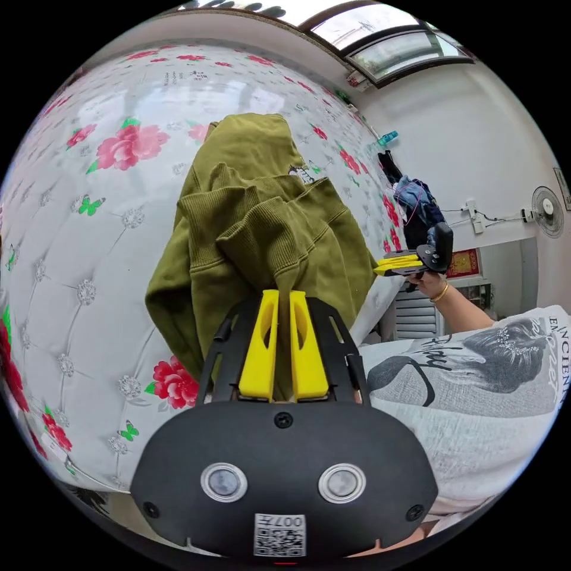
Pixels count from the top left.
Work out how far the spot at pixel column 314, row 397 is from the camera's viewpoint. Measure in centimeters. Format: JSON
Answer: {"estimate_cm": 6.1}
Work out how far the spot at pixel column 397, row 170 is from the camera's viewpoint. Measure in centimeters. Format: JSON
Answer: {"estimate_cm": 90.0}
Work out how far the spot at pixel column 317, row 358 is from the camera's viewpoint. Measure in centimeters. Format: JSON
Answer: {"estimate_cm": 7.5}
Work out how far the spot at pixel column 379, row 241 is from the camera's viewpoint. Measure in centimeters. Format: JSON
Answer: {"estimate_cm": 56.7}
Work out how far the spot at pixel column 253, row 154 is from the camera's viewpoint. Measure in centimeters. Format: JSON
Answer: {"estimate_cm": 23.9}
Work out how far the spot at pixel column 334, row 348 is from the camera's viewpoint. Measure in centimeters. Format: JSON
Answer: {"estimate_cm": 7.9}
